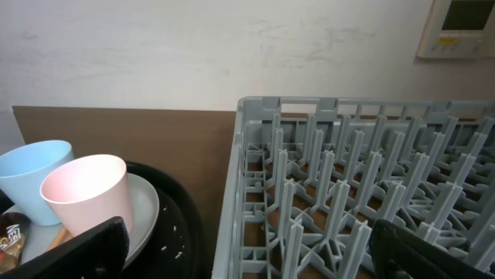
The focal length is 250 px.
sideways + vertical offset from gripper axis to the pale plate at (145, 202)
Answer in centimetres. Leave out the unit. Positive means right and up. (-13.4, -14.3)
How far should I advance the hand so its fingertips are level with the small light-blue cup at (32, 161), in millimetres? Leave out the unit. 192
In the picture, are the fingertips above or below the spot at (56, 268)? Above
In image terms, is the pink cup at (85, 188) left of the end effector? Yes
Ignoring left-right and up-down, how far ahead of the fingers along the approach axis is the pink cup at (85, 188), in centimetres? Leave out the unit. 16.0
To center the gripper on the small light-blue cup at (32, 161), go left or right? left
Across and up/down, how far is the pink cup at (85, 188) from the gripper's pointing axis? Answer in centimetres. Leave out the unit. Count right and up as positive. (-18.2, -9.7)
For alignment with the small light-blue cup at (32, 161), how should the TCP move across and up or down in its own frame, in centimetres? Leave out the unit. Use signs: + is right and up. (-26.3, -8.1)
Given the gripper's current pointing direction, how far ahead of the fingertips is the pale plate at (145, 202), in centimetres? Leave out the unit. 19.4
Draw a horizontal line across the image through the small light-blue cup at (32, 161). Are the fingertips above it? No
